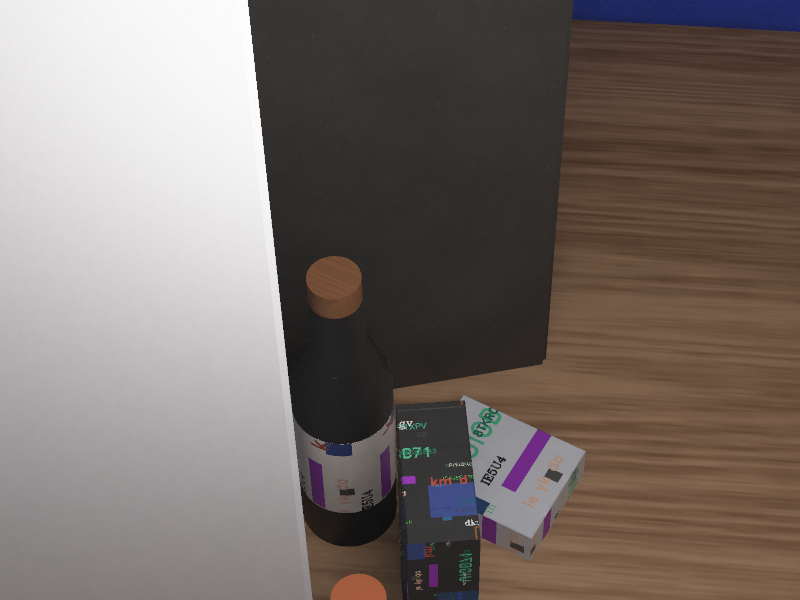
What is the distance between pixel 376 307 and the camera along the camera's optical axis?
1.160m

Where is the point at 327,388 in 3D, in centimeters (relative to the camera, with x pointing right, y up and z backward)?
(-4.1, -5.0, -103.8)

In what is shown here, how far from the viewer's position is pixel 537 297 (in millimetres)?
1184

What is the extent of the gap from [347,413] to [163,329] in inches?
14.39

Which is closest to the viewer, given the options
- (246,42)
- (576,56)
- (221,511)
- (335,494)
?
(246,42)

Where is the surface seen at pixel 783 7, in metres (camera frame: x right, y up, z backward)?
(0.302, 0.230, -1.453)

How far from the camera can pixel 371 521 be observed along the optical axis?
44.92 inches

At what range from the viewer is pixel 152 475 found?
2.498 feet

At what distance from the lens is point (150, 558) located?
31.90 inches

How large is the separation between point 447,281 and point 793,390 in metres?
0.253

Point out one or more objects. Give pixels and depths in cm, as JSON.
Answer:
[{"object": "bottle", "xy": [343, 413], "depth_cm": 104.6}]

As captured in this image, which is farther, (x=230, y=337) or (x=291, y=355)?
(x=291, y=355)

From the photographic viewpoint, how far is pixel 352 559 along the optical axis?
3.778 feet

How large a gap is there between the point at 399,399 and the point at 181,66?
65.6 cm

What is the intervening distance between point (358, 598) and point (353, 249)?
9.06 inches

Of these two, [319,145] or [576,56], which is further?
[576,56]

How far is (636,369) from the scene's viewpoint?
1.239 m

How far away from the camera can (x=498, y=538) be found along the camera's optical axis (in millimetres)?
1148
